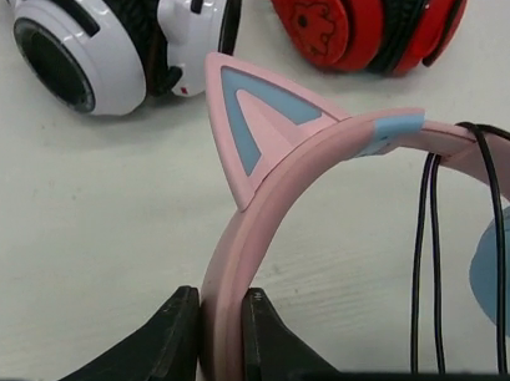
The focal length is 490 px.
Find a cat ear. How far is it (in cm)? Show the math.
Location: (262, 113)
Edges: (206, 62), (288, 154)
Span in pixels = √((288 - 206)² + (154 - 62)²) = 123 px
Physical span ≈ 4.0 cm
Depth = focal length × physical span / span in pixels = 490 × 4.0 / 123 = 15.9 cm
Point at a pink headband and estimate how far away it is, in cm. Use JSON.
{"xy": [278, 135], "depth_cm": 15.4}
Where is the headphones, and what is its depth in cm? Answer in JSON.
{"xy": [109, 41], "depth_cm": 27.2}
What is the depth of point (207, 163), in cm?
35.1
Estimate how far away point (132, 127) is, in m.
0.349
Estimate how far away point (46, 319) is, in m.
0.296
